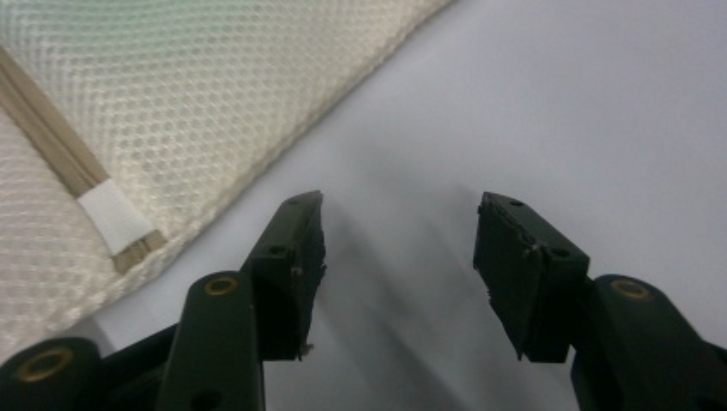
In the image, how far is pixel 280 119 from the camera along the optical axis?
0.421ft

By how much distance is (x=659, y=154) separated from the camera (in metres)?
0.14

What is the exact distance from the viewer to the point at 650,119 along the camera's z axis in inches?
5.66

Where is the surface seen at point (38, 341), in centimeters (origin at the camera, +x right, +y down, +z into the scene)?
(-8.7, 3.7, 10.0)

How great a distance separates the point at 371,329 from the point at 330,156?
59mm

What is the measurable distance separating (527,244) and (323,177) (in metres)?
0.07

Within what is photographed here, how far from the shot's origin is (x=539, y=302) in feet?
0.23

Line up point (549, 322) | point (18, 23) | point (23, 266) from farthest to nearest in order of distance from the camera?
point (18, 23), point (23, 266), point (549, 322)

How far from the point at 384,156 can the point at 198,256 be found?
6.9 centimetres

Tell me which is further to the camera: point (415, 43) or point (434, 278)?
point (415, 43)

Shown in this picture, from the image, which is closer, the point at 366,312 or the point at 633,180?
the point at 366,312

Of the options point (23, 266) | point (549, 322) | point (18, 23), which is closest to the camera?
point (549, 322)

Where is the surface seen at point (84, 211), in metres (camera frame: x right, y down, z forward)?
(-0.086, 0.002, 0.115)

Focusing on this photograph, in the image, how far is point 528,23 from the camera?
0.520ft

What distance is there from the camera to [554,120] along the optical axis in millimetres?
141

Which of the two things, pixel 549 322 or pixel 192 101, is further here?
pixel 192 101

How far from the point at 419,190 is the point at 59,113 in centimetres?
12.4

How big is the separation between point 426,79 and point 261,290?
107 mm

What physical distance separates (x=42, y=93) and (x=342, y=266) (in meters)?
0.12

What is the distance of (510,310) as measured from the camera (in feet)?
0.26

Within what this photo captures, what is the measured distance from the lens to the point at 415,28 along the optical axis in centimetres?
15.2

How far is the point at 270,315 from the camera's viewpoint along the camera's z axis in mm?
72

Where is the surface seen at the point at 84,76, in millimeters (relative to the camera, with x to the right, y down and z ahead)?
(-94, -44, 125)
